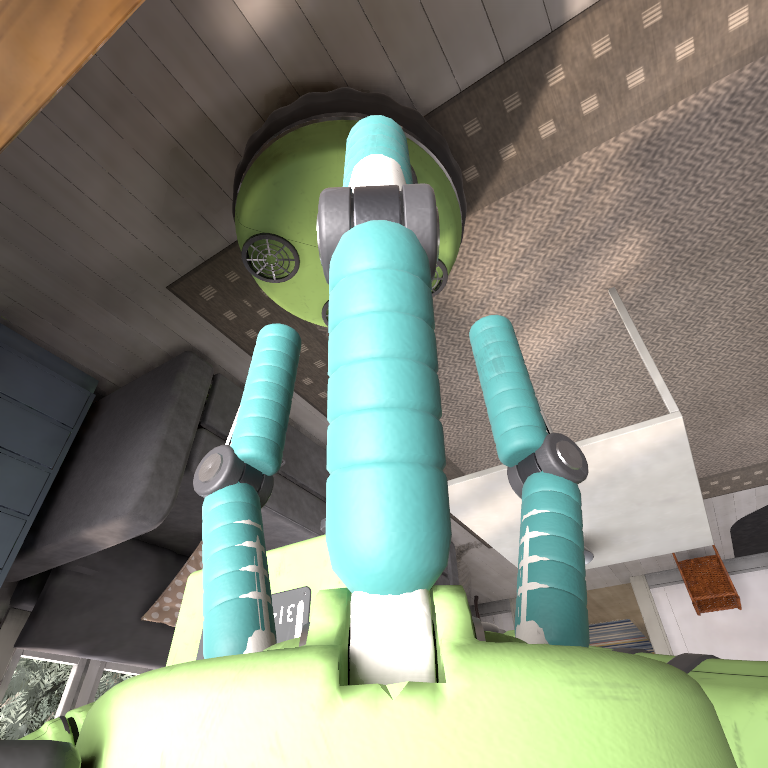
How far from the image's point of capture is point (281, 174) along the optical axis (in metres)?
0.971

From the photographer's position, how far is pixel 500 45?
3.295 feet

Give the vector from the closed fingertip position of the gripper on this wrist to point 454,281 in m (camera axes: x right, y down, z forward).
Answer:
(0.220, -0.298, 1.339)

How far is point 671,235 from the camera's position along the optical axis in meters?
1.355

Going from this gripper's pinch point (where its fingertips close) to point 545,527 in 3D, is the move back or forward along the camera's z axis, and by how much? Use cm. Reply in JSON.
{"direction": "back", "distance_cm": 2.8}

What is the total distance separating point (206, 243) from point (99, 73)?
0.442 metres

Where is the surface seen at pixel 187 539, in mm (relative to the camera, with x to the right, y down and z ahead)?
(-789, 625, 1890)

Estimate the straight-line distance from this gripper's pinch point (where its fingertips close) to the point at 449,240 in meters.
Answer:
1.025

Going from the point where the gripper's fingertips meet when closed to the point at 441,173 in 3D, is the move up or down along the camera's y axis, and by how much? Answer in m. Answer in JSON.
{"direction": "up", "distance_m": 0.435}

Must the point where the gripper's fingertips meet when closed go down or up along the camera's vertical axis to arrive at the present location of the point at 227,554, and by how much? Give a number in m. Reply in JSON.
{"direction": "down", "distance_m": 0.059}

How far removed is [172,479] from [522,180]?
128.7 centimetres

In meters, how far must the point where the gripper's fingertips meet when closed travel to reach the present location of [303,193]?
0.965

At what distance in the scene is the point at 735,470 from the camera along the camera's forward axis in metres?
2.397

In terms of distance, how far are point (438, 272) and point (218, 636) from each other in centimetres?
113.3

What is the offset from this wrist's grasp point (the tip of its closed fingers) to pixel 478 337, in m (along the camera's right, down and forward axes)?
(0.029, 0.008, 0.012)

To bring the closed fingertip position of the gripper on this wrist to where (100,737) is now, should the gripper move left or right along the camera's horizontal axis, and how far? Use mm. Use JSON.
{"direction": "left", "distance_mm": 27}

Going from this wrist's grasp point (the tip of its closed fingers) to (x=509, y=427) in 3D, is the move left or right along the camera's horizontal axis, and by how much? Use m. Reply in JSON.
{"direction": "right", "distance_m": 0.032}

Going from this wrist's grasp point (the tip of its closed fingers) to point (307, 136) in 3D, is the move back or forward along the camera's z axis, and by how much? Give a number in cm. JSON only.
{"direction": "forward", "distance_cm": 81.5}

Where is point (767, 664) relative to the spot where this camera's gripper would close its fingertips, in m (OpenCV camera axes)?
(0.191, 0.162, 0.103)

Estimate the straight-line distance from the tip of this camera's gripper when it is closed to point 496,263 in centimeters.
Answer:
137.7
